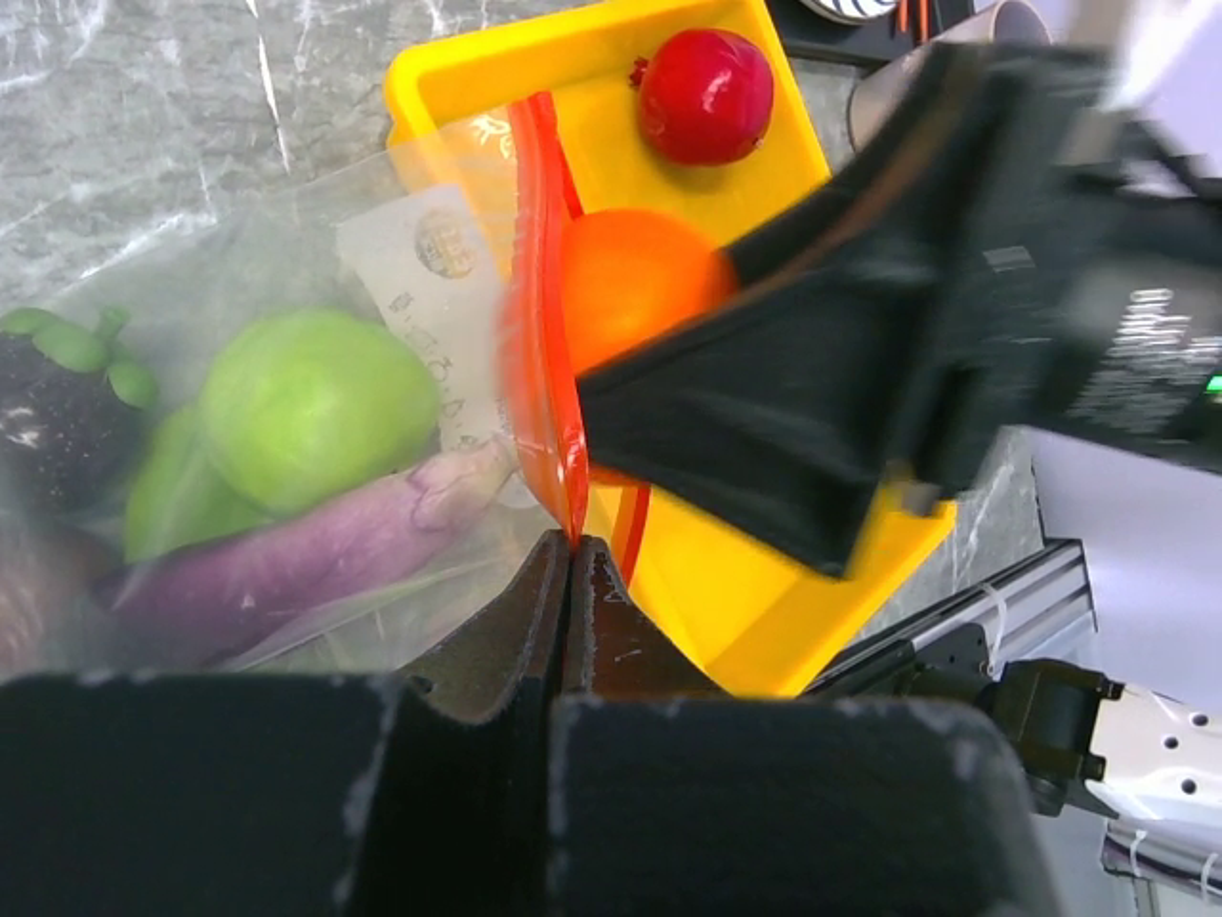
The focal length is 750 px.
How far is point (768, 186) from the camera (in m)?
0.472
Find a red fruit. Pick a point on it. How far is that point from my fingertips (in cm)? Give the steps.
Where the fingertips would meet: at (578, 552), depth ≈ 14.9 cm
Red fruit: at (705, 92), depth ≈ 40.2 cm
Ahead = object depth − fingertip depth = 40.2 − 14.9 = 25.3 cm
Right of the fingertips ≈ 5.9 cm
Down from the fingertips ≈ -21.8 cm
Straight-line distance = √(ahead² + right² + down²) = √(25.3² + 5.9² + (-21.8)²) = 33.9 cm
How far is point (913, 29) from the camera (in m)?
0.604
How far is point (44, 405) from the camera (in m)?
0.268
